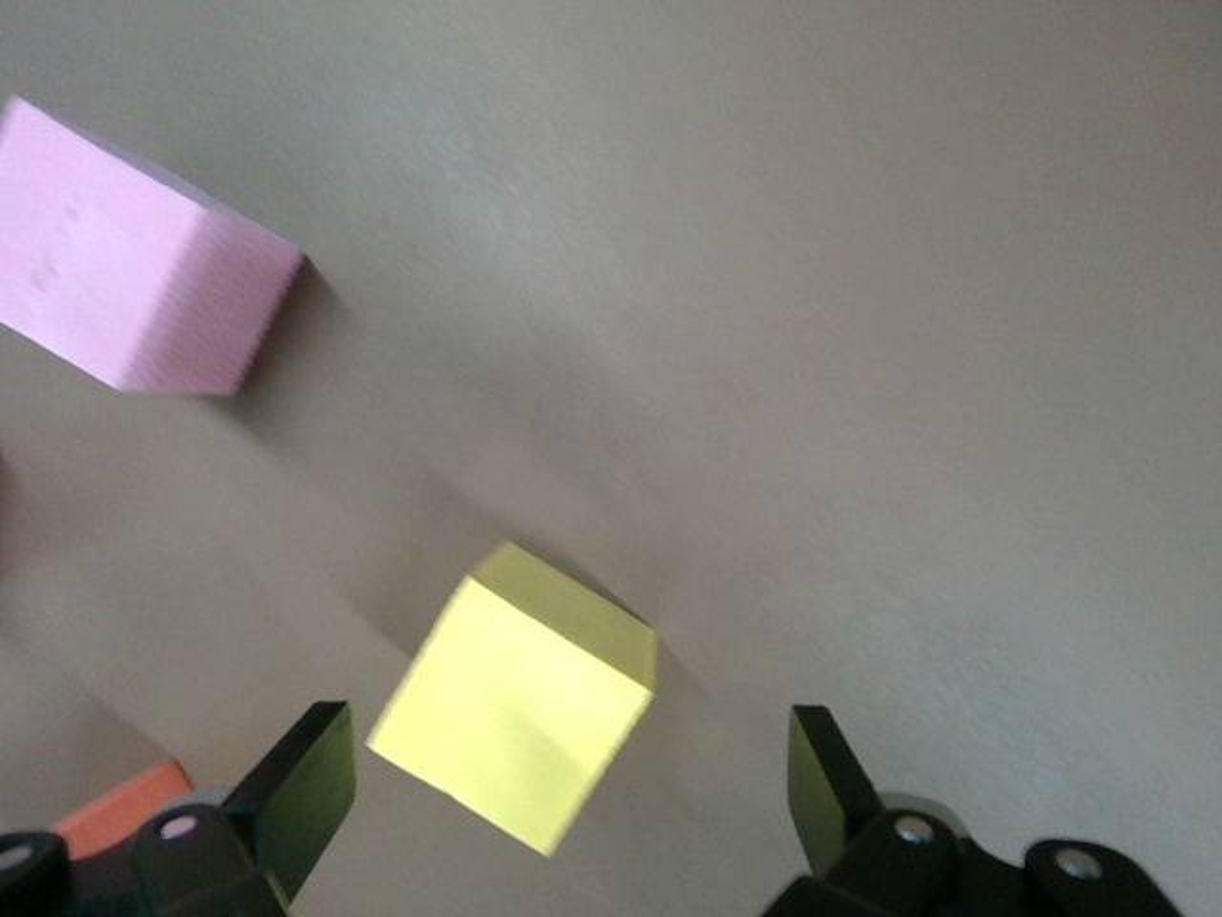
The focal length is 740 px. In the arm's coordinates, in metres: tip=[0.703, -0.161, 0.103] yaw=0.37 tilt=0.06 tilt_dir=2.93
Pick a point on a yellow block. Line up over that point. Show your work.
Yellow block: pixel (510, 709)
Going straight down, the gripper lands at: (589, 675)
Error right in the picture ≈ -0.022 m
Error up in the picture ≈ -0.010 m
Picture right, in the arm's axes = (cos(yaw), sin(yaw)) = (cos(0.37), sin(0.37)) = (0.932, 0.362)
Picture up, in the arm's axes = (-sin(yaw), cos(yaw)) = (-0.362, 0.932)
Move = error right × picture right + error up × picture up = -0.022 × (0.932, 0.362) + (-0.010) × (-0.362, 0.932) = (-0.017, -0.017) m
New position = tip + move = (0.703, -0.161) + (-0.017, -0.017) = (0.686, -0.178) m
Distance to move = √((-0.017)² + (-0.017)²) = 0.024 m
Lined up already (within 0.02 m)? 0.024 ≥ 0.02, so no
